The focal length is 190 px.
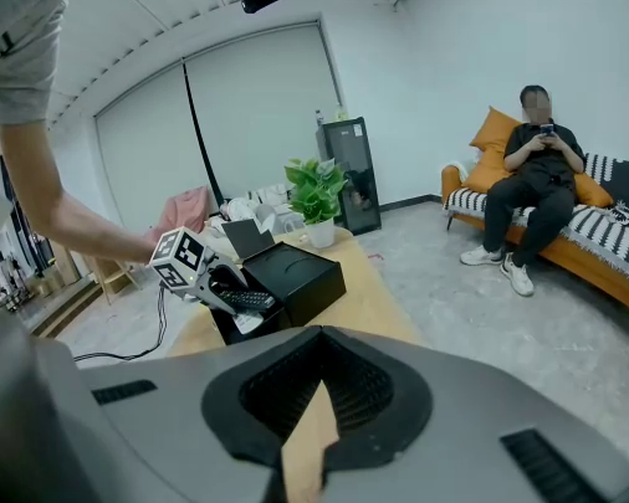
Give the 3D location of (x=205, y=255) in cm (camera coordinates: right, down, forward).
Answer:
(-20.1, 0.9, 32.3)

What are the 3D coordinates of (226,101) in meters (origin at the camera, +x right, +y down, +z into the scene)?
(-1.054, -1.740, 1.703)

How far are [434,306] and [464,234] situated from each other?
2.883 feet

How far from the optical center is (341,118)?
1.45 m

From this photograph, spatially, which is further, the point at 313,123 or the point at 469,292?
the point at 313,123

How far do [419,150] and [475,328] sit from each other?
208.8cm

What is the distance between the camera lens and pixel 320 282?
0.36 metres

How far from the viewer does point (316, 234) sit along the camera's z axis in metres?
0.62

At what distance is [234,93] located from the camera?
5.494ft

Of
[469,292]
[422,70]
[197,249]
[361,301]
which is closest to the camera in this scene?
[197,249]

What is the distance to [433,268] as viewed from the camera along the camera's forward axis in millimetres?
1070

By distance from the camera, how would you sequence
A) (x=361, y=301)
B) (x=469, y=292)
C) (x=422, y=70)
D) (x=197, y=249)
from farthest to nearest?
(x=422, y=70) > (x=469, y=292) > (x=361, y=301) > (x=197, y=249)

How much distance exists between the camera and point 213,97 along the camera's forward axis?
1.66 metres

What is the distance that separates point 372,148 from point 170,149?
248.3 centimetres

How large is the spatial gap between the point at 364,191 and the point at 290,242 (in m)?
1.14

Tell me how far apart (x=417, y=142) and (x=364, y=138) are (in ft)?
3.15

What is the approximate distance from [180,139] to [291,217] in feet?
5.68

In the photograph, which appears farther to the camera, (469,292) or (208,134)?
(208,134)

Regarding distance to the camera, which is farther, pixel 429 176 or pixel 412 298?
pixel 429 176

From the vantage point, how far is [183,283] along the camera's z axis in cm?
28.3

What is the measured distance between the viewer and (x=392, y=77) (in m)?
1.53

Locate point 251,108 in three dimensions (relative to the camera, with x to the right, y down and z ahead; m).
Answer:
(-0.746, -1.638, 1.771)

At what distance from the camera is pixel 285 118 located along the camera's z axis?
185.0 centimetres
